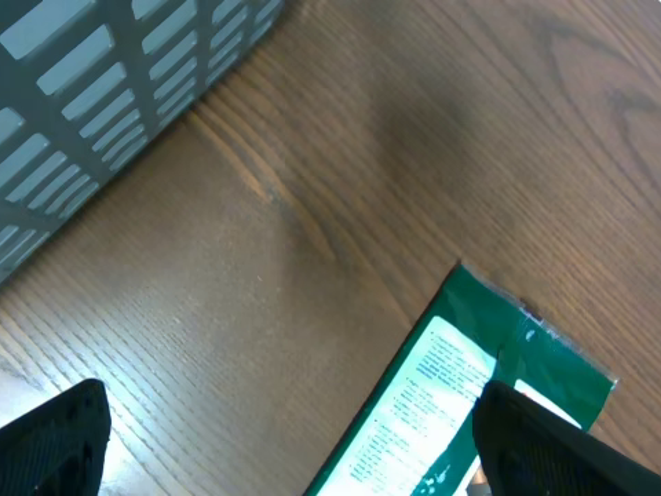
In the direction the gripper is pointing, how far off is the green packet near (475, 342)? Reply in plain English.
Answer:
6.8 inches ahead.
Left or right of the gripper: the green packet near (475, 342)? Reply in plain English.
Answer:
For the green packet near (475, 342), it's right.
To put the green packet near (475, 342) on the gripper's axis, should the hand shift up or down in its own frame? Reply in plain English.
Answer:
Shift down.
